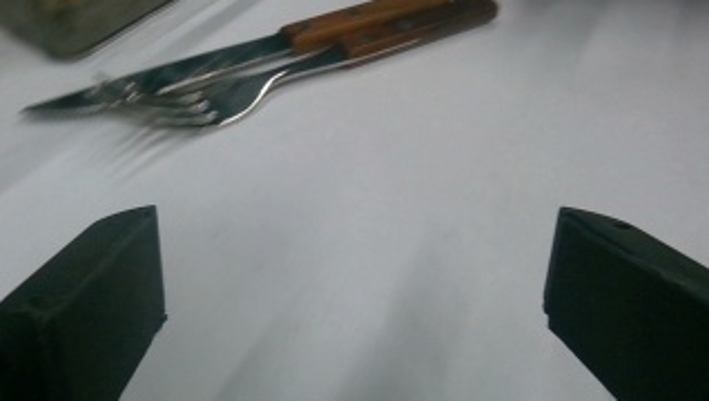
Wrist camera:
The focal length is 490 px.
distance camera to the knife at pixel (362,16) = 226 millimetres
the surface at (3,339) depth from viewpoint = 59 millimetres
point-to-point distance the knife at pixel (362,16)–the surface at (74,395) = 203 millimetres
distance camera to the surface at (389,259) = 158 millimetres
